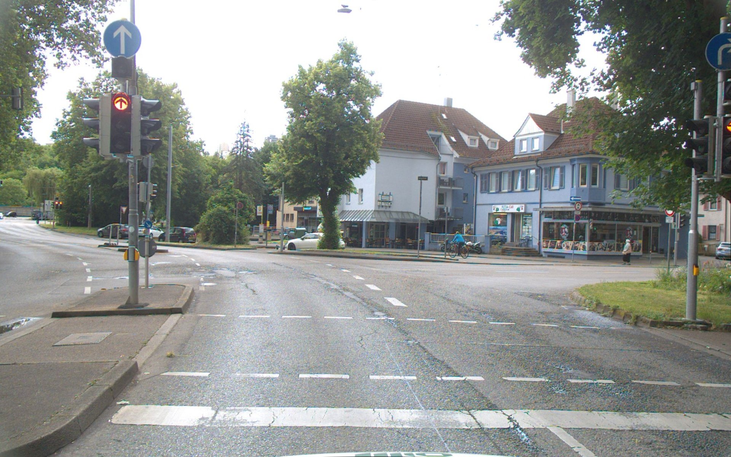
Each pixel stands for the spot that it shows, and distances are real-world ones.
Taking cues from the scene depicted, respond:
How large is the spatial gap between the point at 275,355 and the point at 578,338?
15.0 feet

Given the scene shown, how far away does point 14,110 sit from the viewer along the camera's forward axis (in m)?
34.3

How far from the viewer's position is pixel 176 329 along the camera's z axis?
8.62 meters

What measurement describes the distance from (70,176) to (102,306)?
76654mm

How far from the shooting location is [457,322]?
10.1m

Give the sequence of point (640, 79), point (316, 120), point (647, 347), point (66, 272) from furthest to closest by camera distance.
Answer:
point (316, 120) > point (66, 272) > point (640, 79) > point (647, 347)

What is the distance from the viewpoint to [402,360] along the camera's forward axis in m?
7.16

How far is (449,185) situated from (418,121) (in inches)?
280

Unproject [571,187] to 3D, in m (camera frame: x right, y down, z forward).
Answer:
(13.54, -2.42, 41.67)

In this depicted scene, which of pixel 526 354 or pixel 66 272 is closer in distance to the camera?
pixel 526 354

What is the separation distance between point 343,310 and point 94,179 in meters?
65.8

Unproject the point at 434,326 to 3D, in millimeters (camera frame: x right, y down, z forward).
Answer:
(987, 1510, 9611)

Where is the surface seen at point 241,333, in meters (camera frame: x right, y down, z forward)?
(-1.81, 1.45, 8.57)

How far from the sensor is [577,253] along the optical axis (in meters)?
44.3

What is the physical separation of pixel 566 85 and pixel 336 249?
884 inches

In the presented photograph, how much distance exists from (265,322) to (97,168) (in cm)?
6777

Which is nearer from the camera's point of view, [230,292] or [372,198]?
[230,292]

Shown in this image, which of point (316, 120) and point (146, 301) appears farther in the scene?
point (316, 120)

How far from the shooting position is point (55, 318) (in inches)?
392

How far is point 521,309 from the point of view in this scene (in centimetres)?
1237

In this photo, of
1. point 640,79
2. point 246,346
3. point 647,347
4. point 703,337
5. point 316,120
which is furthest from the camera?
point 316,120

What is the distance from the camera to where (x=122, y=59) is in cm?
936

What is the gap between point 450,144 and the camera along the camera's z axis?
60.8m
